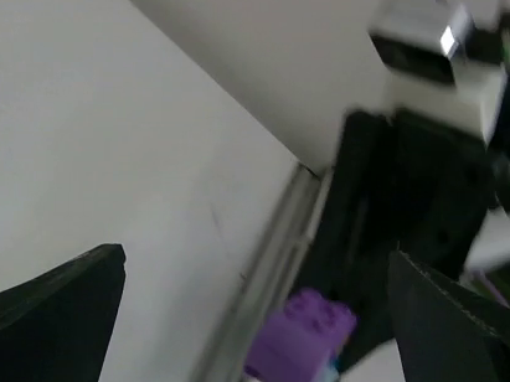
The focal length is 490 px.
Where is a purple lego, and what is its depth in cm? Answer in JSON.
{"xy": [299, 346], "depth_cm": 21.1}
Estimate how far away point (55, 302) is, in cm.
10.6
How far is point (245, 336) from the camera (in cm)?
58.4
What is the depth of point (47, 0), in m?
0.637
